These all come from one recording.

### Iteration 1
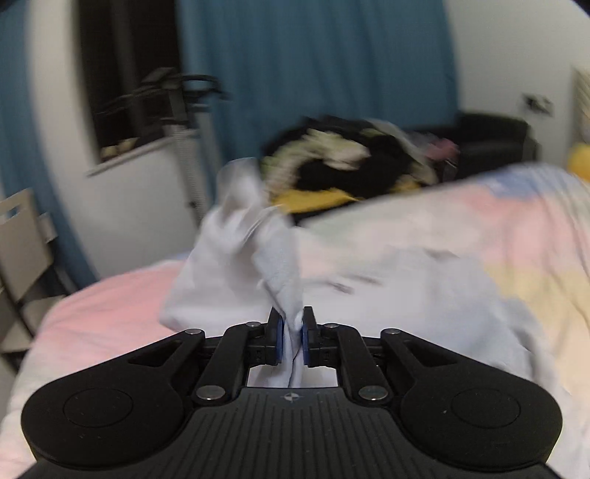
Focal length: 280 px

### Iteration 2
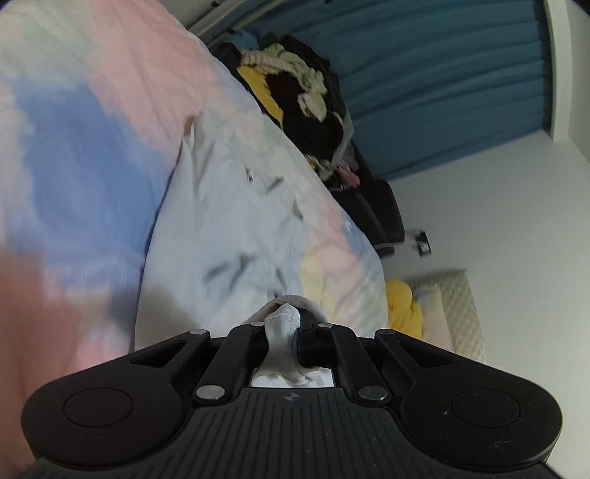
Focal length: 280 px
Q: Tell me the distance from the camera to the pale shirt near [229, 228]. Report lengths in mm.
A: 412 millimeters
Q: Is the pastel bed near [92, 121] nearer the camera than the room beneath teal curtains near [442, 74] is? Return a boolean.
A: true
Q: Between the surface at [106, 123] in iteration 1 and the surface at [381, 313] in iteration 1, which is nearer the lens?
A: the surface at [381, 313] in iteration 1
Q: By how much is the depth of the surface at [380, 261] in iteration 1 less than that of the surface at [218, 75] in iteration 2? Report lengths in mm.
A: 77 millimeters
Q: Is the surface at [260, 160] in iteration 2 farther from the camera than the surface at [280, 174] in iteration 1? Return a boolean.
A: false
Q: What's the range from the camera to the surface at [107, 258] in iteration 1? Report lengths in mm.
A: 1448 millimeters
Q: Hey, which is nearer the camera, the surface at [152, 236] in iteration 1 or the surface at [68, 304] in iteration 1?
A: the surface at [68, 304] in iteration 1
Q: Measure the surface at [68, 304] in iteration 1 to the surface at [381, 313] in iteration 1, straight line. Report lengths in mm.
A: 551 millimeters
